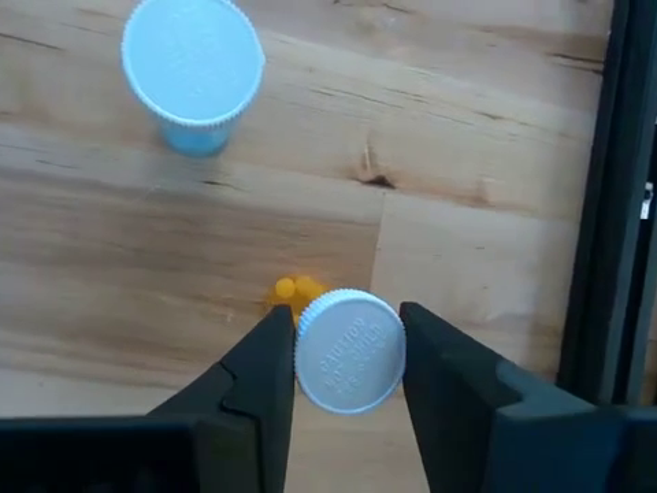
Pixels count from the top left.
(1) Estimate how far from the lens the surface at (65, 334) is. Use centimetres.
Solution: approx. 13 centimetres
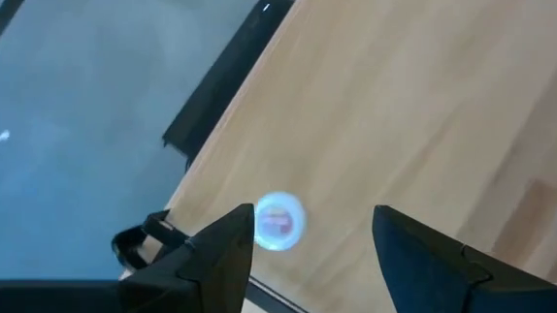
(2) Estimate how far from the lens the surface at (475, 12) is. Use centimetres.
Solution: approx. 38 centimetres
